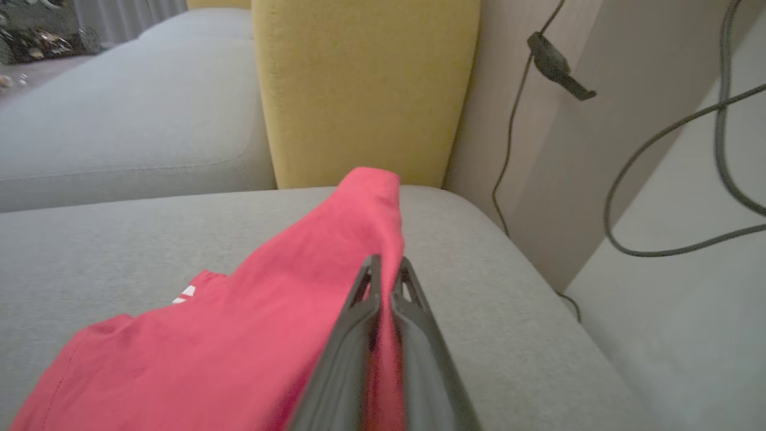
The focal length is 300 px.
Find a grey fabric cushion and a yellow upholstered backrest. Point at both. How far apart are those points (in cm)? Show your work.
Grey fabric cushion: pixel (99, 261), depth ≈ 24.6 cm
Yellow upholstered backrest: pixel (365, 60), depth ≈ 38.9 cm
Gap across the image ≈ 33.8 cm
Depth gap = 38.9 - 24.6 = 14.3 cm
Distance = √(gap across the image² + depth gap²) = √(33.8² + 14.3²) = 36.7 cm
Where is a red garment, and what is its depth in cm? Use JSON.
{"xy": [198, 366], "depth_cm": 15.4}
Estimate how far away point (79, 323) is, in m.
0.200
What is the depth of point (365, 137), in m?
0.462
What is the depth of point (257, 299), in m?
0.183
